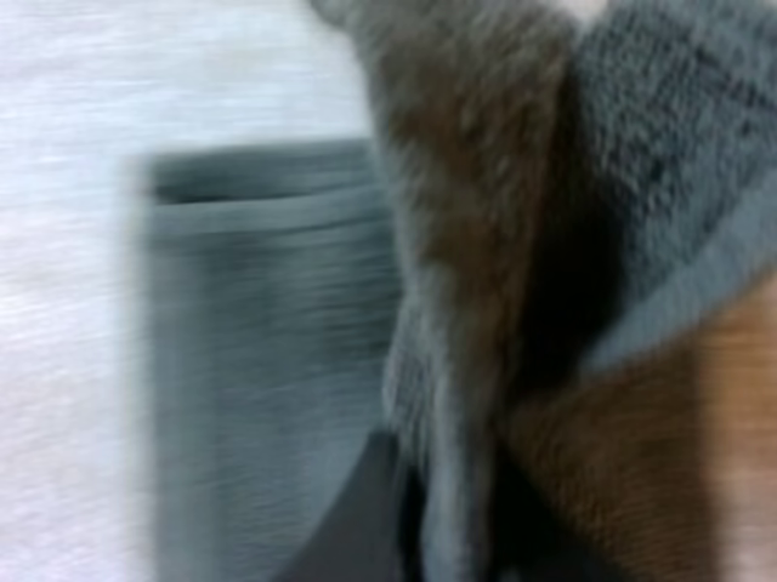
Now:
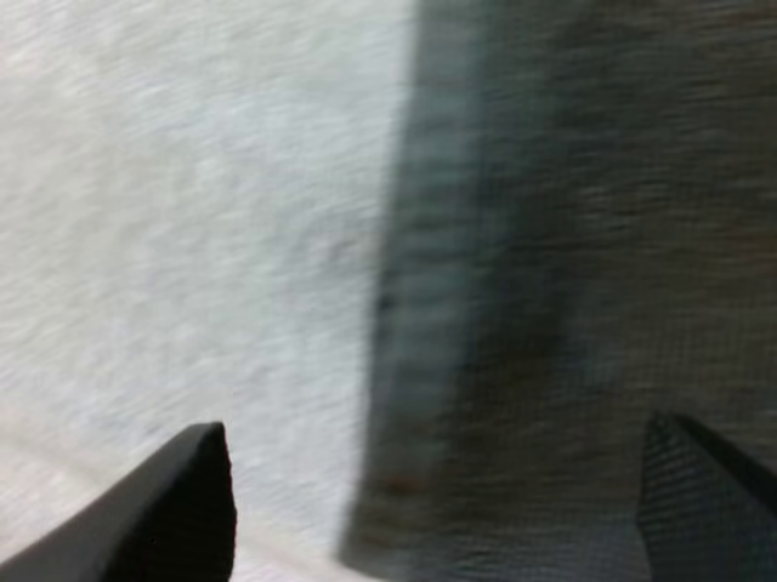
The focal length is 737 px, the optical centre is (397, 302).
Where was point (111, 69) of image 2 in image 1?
out of view
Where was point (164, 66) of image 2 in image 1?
out of view
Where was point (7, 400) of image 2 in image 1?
out of view
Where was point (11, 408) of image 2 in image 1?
out of view
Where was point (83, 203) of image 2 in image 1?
out of view
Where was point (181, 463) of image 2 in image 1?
on the gripper
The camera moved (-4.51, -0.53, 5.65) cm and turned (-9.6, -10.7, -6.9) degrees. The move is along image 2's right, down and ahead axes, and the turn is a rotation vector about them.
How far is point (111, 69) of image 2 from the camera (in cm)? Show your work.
Match in image 1: out of view, so can't triangulate
Depth ≈ 19.1 cm
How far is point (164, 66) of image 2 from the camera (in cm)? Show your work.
Match in image 1: out of view, so can't triangulate
Depth ≈ 18.6 cm
